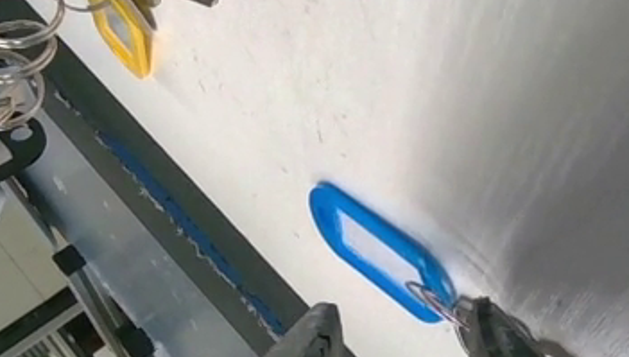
In this photo, of pixel (17, 304) and pixel (323, 26), the one closer to the camera is pixel (323, 26).
The estimated depth of pixel (615, 295) from the camera is 12.3 centimetres.
Of pixel (4, 343) and pixel (269, 259), nearest the camera position is pixel (269, 259).
